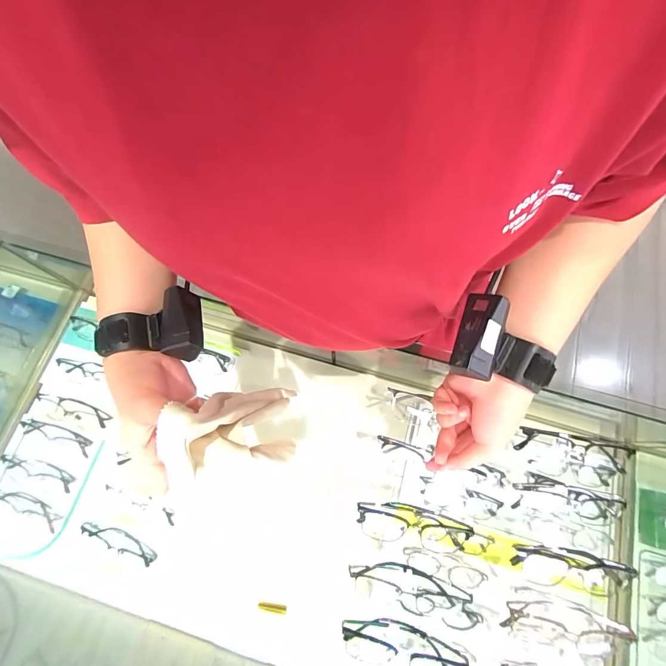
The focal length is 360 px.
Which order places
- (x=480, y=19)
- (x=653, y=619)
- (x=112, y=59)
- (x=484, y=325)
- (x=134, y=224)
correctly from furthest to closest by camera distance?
1. (x=653, y=619)
2. (x=484, y=325)
3. (x=134, y=224)
4. (x=112, y=59)
5. (x=480, y=19)

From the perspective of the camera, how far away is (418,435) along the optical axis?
665mm

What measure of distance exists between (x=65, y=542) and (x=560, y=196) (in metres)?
0.837

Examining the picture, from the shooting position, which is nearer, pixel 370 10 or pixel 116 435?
pixel 370 10

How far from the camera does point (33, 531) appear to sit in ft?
2.026

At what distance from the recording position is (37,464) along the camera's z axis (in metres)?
0.660

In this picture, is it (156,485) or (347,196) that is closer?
(347,196)

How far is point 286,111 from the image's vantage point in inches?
5.50

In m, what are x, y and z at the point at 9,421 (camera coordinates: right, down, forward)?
(-0.634, 0.174, 0.698)

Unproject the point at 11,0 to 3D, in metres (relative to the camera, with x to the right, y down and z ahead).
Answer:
(-0.120, -0.124, 0.133)

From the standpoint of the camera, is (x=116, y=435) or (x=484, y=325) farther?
(x=116, y=435)

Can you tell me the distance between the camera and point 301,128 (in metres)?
0.143

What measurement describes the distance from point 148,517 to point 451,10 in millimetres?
767

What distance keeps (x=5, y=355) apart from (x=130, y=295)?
607 mm

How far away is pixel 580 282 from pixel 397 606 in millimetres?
583

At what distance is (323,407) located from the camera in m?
0.700

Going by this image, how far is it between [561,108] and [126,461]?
2.569 feet

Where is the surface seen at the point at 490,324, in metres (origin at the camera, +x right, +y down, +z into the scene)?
(0.124, -0.007, 0.280)

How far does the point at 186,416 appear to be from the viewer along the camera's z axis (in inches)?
10.37

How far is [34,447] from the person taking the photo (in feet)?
2.192

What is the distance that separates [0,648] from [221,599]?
35.4 centimetres

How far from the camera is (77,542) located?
2.001 ft

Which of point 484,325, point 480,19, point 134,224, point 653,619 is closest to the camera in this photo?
point 480,19
